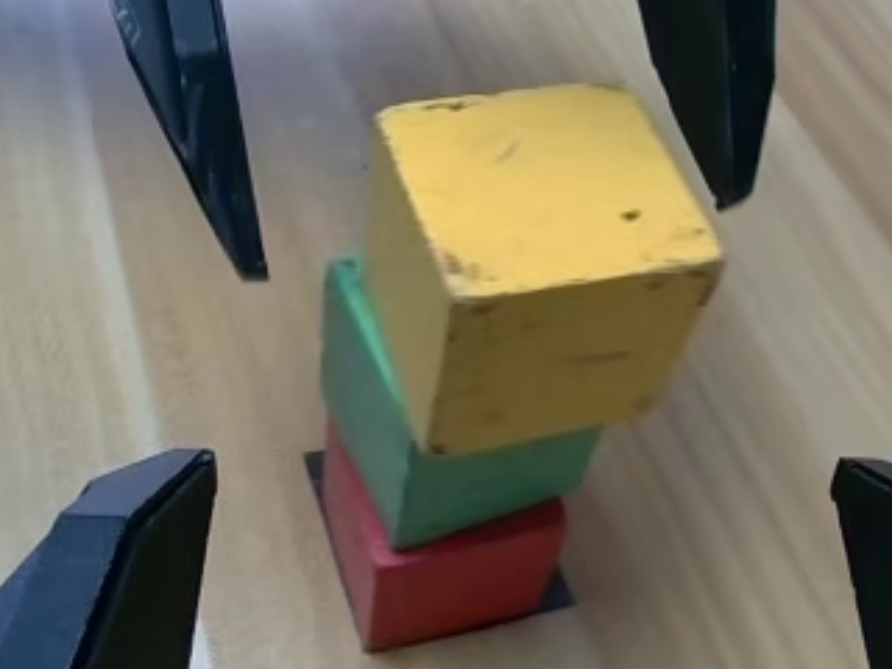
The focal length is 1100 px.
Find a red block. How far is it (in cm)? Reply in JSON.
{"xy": [478, 578], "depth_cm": 22.3}
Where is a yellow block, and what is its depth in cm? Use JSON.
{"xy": [544, 252], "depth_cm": 14.7}
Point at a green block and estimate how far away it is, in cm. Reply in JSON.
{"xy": [427, 494], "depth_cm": 19.5}
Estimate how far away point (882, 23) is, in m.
0.397
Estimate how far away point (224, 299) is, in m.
0.291
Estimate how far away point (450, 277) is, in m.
0.143
